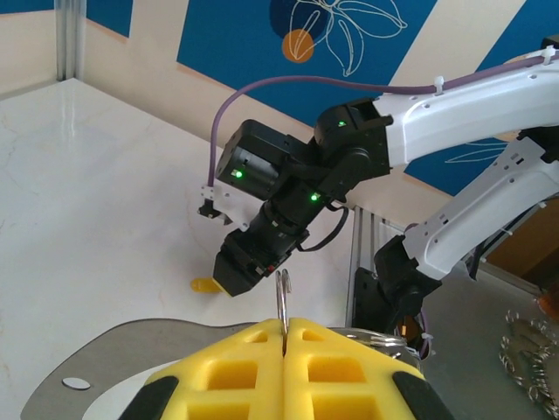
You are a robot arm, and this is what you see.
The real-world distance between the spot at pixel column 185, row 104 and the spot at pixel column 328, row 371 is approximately 78.4cm.
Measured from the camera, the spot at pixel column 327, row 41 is 64.3cm away.
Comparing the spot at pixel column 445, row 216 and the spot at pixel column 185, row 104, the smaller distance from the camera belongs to the spot at pixel column 445, row 216.
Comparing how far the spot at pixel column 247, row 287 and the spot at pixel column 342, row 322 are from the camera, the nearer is the spot at pixel column 247, row 287.
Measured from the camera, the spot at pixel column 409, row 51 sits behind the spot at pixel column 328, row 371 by 54.9cm.
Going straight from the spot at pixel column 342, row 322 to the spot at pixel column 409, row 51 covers 49.1cm.
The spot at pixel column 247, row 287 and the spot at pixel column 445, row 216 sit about 27.3cm from each other.
